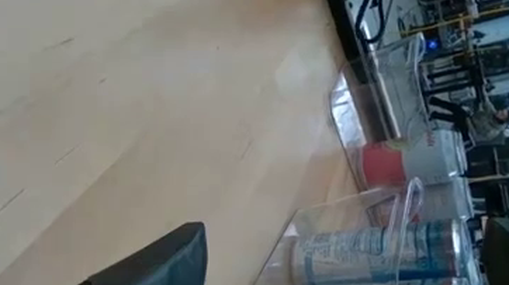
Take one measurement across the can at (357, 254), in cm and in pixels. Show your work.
Physical size ≈ 13.4 cm
Endpoints: (292, 259), (470, 246)
Apparent size = sqrt((470 - 292)^2 + (259 - 246)^2) = 178 px
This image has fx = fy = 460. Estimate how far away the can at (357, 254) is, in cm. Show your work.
Depth = focal length * physical size / apparent size = 460 * 13.4 / 178 = 34.6 cm
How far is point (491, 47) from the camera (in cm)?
394.0
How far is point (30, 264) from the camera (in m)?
0.177
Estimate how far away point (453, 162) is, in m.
0.584
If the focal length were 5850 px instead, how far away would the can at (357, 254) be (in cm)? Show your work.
Depth = focal length * physical size / apparent size = 5850 * 13.4 / 178 = 440.4 cm
